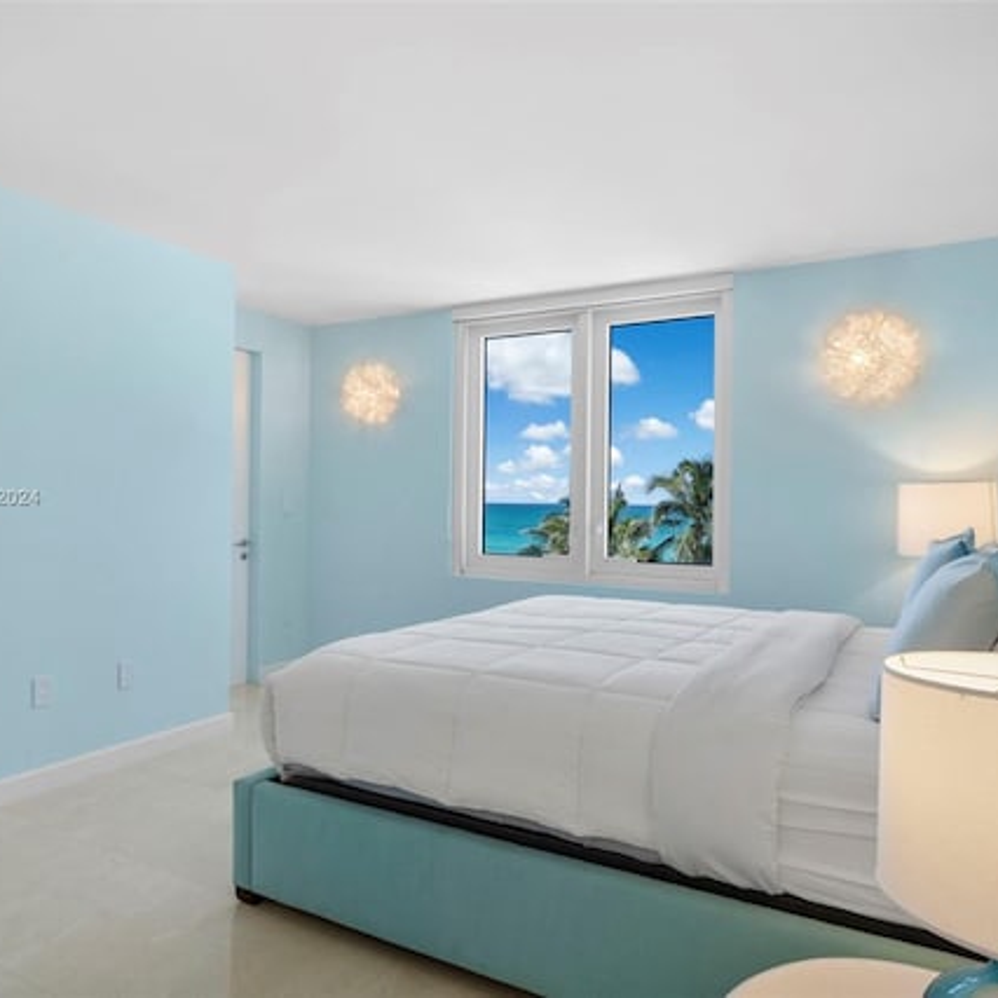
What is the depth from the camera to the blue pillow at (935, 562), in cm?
266.2
